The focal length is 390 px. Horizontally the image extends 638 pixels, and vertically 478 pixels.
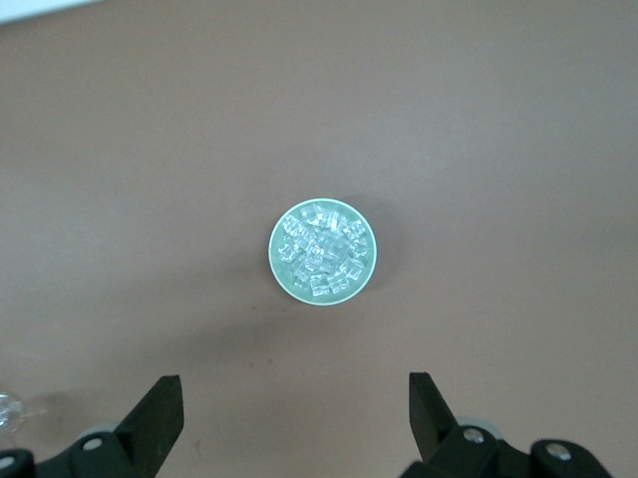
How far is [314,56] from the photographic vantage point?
20.14 inches

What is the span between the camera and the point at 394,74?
1.670 feet

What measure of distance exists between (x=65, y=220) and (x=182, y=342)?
242 mm

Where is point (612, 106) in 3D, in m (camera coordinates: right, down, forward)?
(0.381, -0.176, 0.499)

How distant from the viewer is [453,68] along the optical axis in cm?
50.5

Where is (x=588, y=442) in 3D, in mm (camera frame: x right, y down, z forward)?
(379, 287, 542)

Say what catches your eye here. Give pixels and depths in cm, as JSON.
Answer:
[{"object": "ice", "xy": [323, 250], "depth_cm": 49.7}]

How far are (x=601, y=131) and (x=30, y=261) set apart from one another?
2.665ft

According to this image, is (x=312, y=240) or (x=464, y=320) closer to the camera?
(x=312, y=240)

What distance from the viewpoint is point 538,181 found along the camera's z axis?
0.512 meters

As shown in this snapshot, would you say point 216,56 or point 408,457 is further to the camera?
point 408,457

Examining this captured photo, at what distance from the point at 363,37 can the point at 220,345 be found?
467mm

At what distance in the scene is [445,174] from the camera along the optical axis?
517mm

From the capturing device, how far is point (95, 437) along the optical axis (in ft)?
0.340

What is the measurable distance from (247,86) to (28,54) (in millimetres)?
309

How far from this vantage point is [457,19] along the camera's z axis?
0.499m

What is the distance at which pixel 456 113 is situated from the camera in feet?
1.672

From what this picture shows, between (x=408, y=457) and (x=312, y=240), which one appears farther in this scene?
(x=408, y=457)
